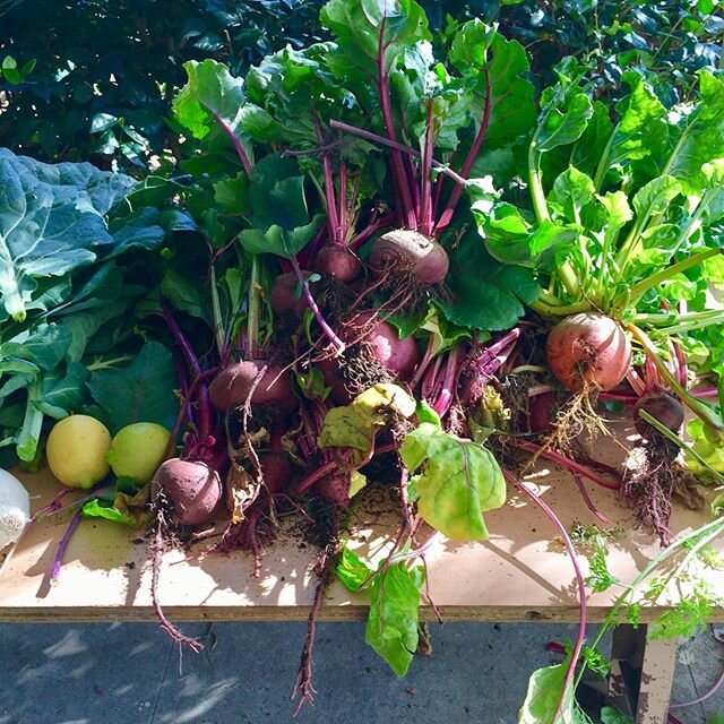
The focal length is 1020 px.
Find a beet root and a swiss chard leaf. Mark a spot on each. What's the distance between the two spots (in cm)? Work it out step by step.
Beet root: pixel (243, 384), depth ≈ 112.4 cm
Swiss chard leaf: pixel (395, 615), depth ≈ 100.5 cm
Offset across the image ≈ 27.8 cm
Depth offset = 112.4 − 100.5 = 11.9 cm
Distance = √(offset across the image² + depth offset²) = √(27.8² + 11.9²) = 30.2 cm
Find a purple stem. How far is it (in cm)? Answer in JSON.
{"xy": [467, 161], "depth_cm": 119.9}
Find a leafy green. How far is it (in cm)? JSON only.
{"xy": [453, 481], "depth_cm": 99.8}
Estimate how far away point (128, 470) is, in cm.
114.3
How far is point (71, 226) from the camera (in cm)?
124.5
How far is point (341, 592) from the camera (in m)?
1.051
